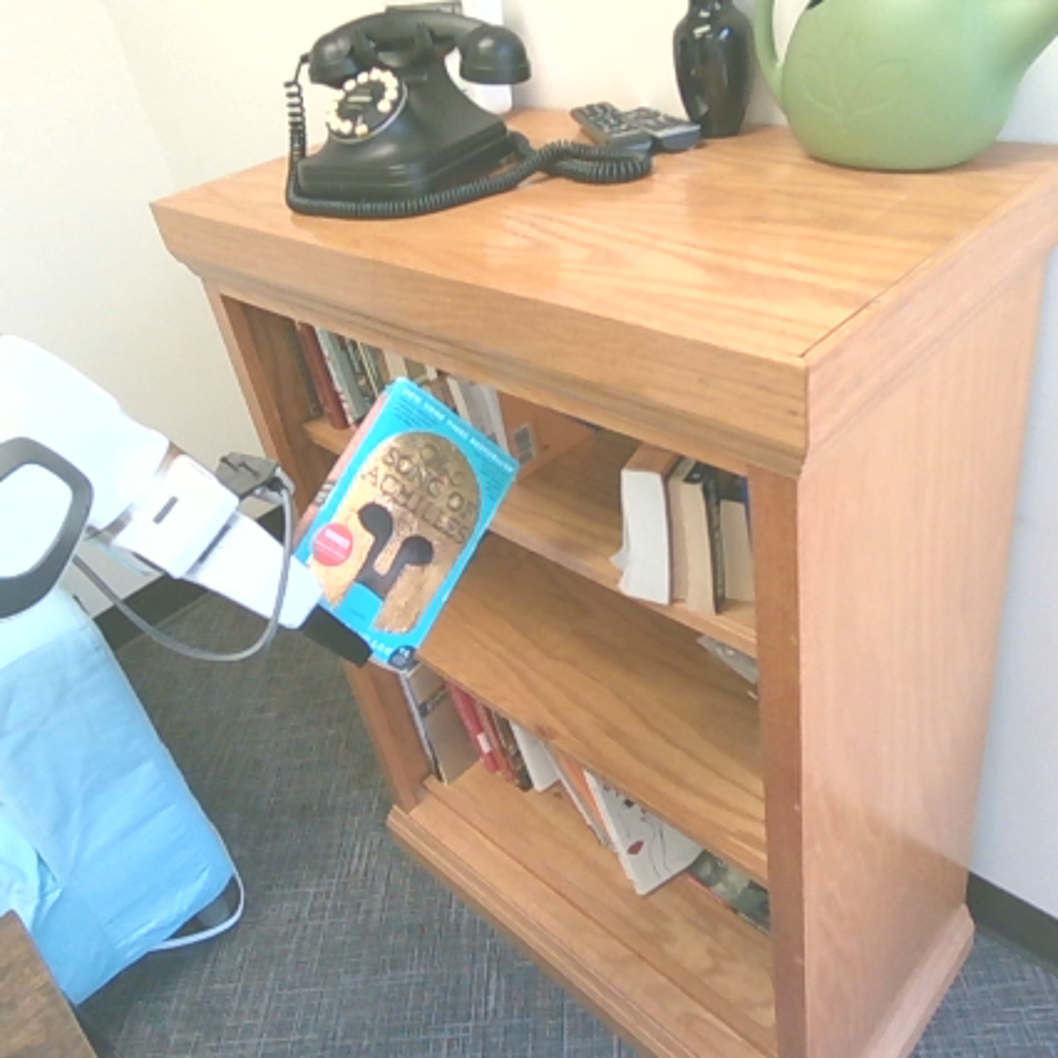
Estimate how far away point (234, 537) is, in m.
0.625
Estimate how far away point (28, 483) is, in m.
0.567
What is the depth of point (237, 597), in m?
0.621
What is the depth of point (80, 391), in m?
0.617
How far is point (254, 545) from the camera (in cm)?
62.6
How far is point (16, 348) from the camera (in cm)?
59.7
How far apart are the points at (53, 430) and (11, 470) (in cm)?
4.3
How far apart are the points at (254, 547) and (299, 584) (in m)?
0.039
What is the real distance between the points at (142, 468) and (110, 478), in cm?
2.1
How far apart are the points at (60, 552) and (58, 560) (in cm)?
0.5
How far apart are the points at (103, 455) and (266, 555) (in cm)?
12.1
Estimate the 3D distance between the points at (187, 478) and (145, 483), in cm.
2.6
